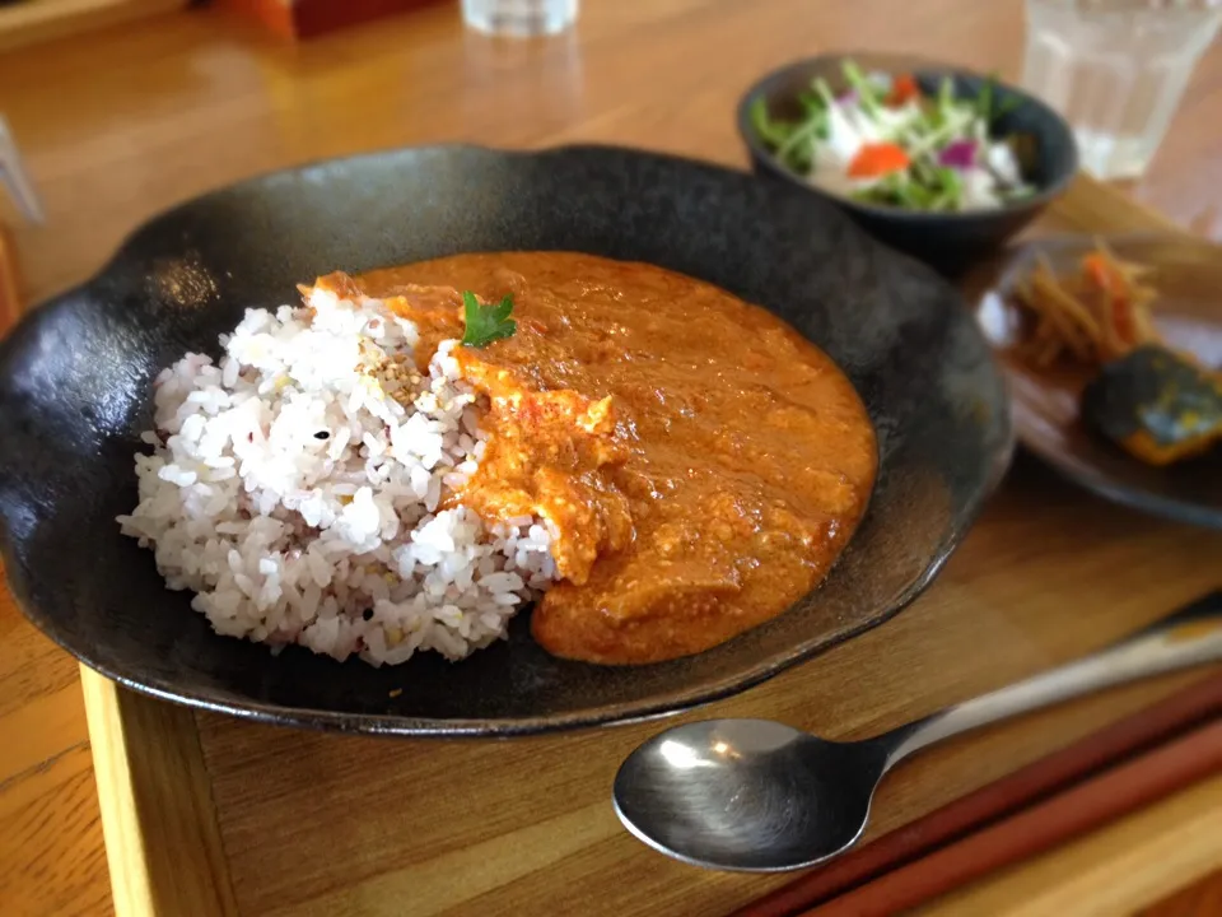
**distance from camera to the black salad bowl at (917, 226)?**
It's 45.4 cm away.

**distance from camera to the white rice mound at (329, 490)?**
It's 35.2 cm away.

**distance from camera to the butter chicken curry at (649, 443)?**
It's 37.8 cm away.

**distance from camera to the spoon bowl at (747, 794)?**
It's 32.2 cm away.

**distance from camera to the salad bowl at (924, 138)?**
It's 51.5 cm away.

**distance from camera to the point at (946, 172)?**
It's 49.5 cm away.

